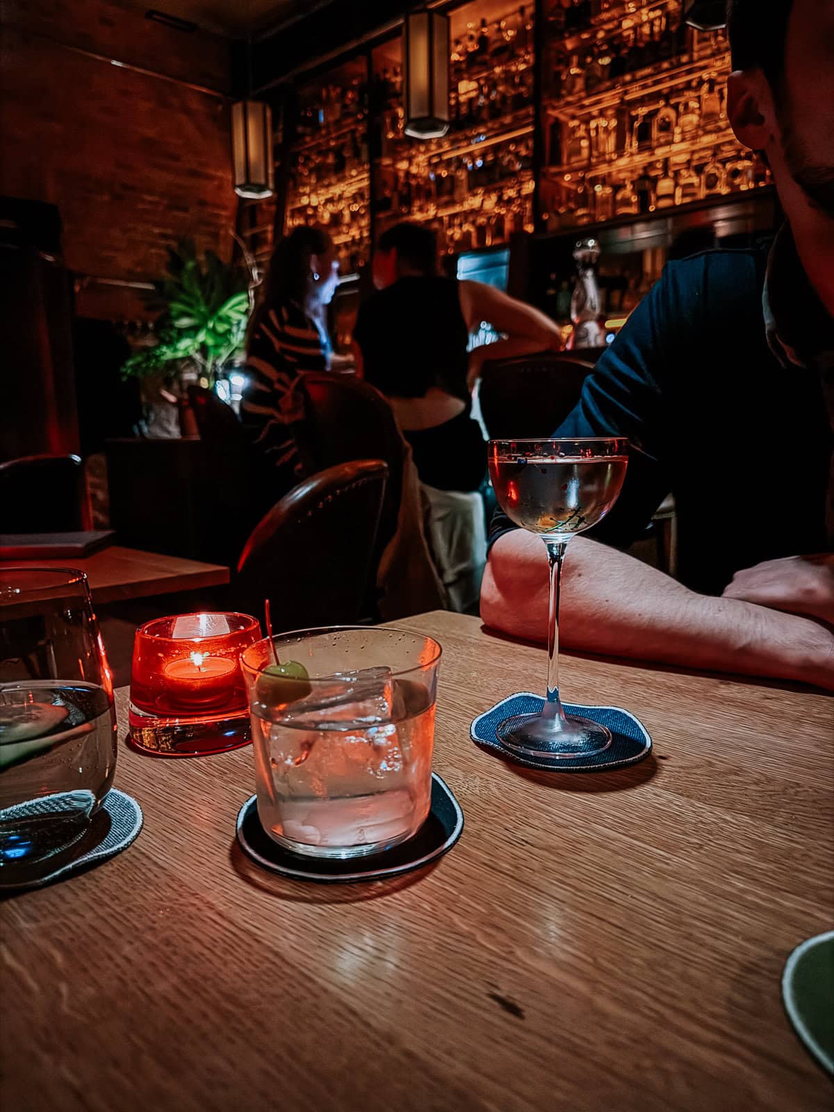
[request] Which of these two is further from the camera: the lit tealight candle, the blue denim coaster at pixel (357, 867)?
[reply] The lit tealight candle.
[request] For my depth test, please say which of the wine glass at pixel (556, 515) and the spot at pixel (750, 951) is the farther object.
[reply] The wine glass at pixel (556, 515).
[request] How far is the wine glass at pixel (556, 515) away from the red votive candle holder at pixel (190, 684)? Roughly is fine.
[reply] 0.22 metres.
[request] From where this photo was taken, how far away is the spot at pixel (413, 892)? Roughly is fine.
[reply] 0.41 metres.
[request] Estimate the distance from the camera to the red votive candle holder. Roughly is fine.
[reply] 0.55 metres.
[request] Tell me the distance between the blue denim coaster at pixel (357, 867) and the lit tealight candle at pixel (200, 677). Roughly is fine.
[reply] 0.17 metres.
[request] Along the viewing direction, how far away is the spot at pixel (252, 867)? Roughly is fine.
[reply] 0.43 metres.
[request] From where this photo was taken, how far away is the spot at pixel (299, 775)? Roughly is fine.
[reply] 0.42 metres.
